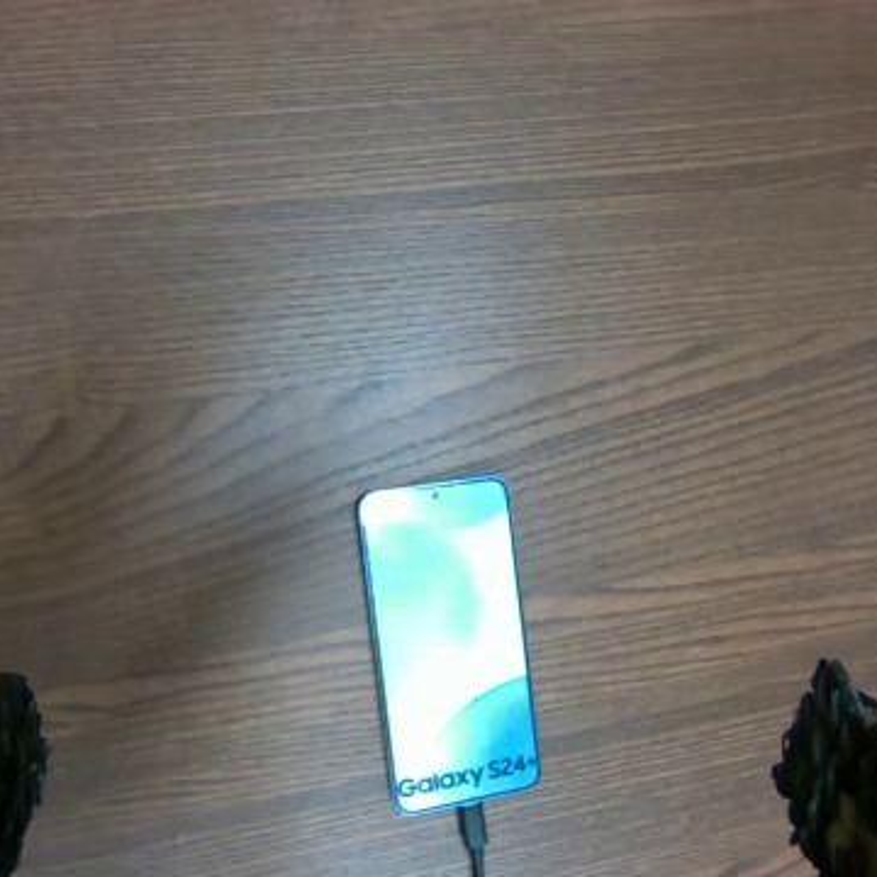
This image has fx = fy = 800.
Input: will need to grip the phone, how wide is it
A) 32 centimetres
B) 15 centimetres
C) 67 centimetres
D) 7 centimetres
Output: D)
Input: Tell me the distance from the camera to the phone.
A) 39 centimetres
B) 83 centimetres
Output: A)
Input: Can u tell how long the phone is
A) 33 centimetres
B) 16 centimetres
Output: B)
